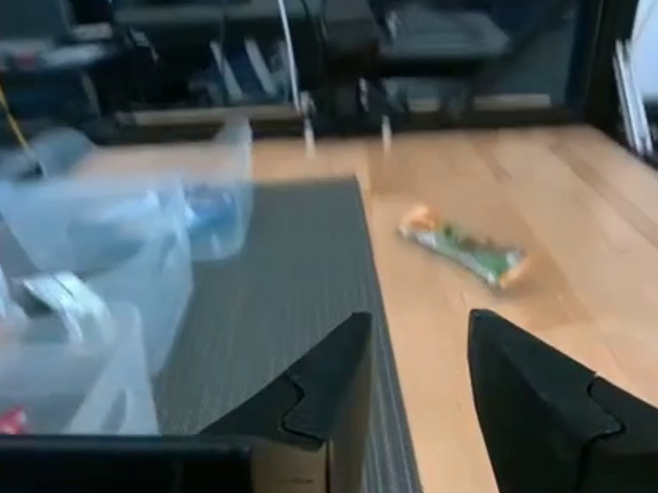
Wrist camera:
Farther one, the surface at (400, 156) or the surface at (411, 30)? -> the surface at (411, 30)
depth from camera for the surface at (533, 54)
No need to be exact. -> 740 millimeters
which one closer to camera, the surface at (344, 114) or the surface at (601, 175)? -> the surface at (601, 175)
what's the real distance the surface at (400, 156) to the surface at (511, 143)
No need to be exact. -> 162 millimeters
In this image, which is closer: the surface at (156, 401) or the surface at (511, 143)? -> the surface at (156, 401)
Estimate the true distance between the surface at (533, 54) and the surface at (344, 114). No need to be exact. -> 299 millimeters
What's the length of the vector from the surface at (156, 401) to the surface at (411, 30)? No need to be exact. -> 1021 millimeters
